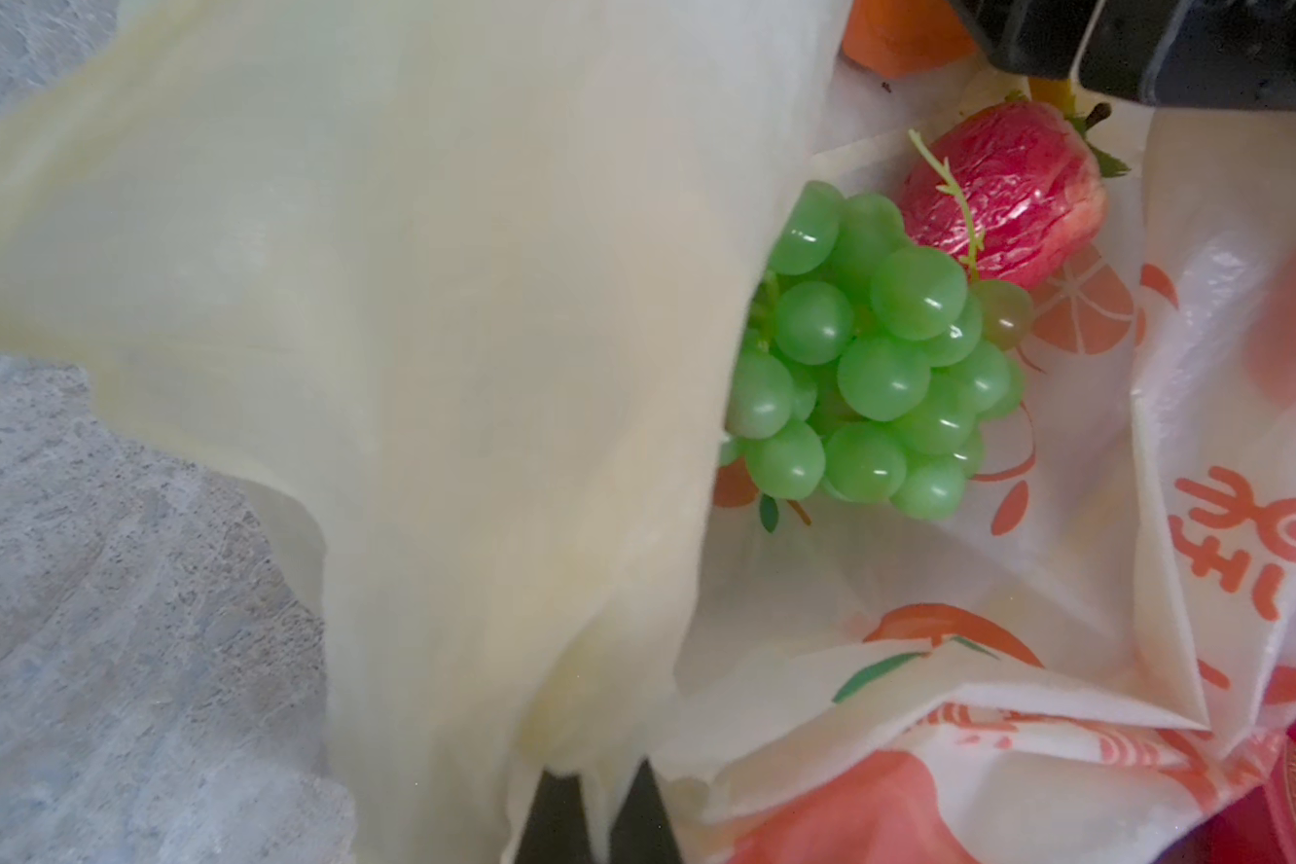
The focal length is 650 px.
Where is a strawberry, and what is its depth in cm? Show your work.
Location: (1015, 155)
Edge pixels: (949, 132), (1064, 261)
Size in the image = √((1064 − 949)² + (261 − 132)²) = 173 px
True size ≈ 4.4 cm
Depth = focal length × true size / size in the image = 650 × 4.4 / 173 = 16.5 cm
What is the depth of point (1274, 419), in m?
0.146
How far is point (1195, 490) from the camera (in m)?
0.149
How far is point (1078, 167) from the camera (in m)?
0.172
